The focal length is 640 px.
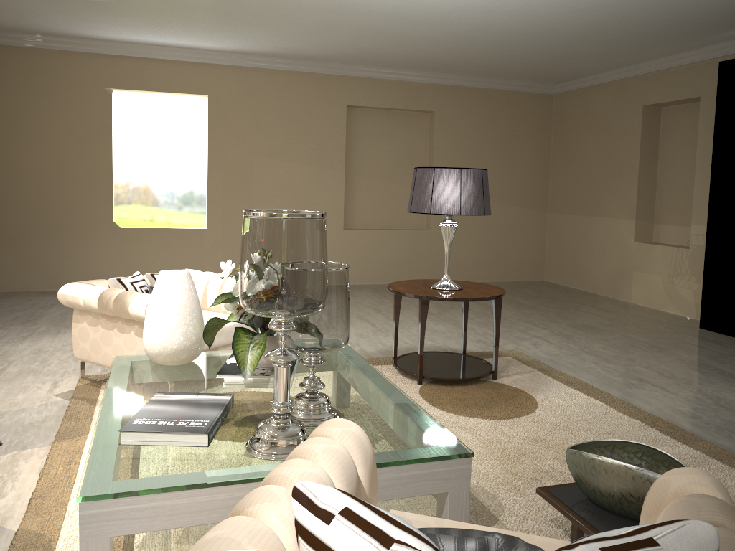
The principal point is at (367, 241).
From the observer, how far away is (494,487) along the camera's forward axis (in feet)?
7.46

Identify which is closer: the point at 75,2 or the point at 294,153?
the point at 75,2

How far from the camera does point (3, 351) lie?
3897 millimetres

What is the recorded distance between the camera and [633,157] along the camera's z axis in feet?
20.7

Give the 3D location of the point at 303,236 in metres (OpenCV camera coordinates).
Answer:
(-0.17, -0.01, 1.70)

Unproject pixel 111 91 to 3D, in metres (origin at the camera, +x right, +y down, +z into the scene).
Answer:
(-2.46, -1.44, 6.12)

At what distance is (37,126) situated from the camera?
5.91 metres

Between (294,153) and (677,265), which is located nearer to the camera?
(677,265)

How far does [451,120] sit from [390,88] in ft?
2.62

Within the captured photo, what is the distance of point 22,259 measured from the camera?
597 cm

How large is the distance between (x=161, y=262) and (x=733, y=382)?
16.4ft

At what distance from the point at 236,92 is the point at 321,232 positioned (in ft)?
16.6

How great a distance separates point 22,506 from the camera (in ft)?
6.79

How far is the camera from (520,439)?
8.93 ft

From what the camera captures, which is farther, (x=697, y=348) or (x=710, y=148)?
(x=710, y=148)

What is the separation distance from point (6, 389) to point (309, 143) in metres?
4.11

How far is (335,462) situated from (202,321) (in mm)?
1549

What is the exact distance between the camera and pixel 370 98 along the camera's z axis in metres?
6.88

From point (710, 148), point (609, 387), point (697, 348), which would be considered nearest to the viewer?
point (609, 387)

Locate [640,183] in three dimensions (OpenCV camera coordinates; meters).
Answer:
(2.69, -0.57, 6.27)

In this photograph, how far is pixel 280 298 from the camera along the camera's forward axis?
5.53 feet

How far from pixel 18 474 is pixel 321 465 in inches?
64.3

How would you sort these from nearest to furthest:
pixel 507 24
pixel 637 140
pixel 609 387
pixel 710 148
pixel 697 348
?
pixel 609 387 < pixel 697 348 < pixel 507 24 < pixel 710 148 < pixel 637 140
